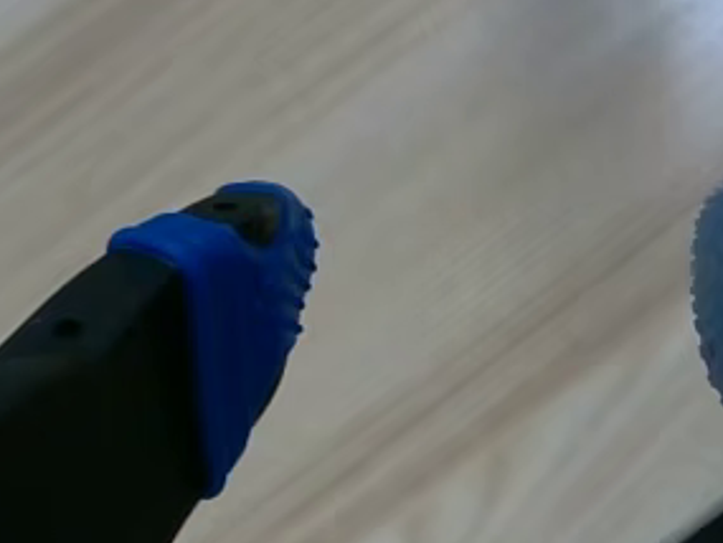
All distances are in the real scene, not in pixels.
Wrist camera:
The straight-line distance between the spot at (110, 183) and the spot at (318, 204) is 58 mm.
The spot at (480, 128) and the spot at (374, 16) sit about 42 mm from each other.
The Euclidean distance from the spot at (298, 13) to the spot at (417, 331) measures 88 mm.
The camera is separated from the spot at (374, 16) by 242 mm.
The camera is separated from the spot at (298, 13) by 249 mm.
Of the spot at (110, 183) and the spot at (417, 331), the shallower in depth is the spot at (417, 331).
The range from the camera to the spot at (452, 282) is 221 mm.
